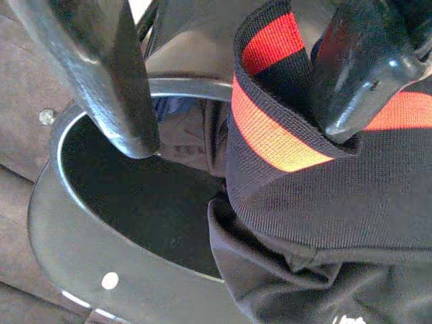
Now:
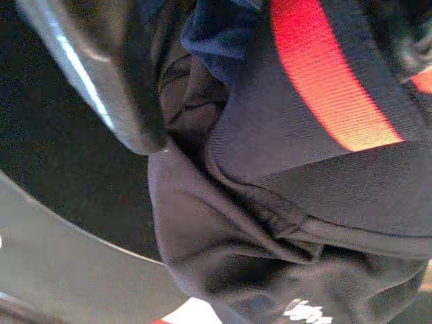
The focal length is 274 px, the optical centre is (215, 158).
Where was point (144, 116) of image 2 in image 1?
on the gripper
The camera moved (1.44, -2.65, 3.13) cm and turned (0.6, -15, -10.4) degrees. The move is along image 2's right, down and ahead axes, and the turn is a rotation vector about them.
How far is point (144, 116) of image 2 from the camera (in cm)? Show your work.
Match in image 1: it moves with the camera, so can't triangulate
Depth ≈ 7.1 cm
